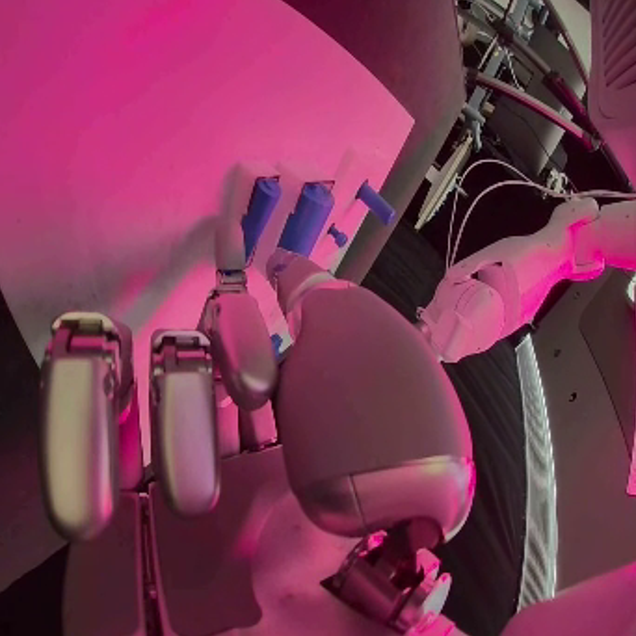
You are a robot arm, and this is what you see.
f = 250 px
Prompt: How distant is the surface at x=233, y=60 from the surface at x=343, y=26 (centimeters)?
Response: 7.5 cm.

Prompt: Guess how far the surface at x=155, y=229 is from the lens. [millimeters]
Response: 92 mm.

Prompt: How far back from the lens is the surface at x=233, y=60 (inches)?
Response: 2.9 in.

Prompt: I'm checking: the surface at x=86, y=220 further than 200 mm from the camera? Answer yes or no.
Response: No.

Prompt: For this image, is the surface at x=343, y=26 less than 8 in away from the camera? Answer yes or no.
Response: Yes.

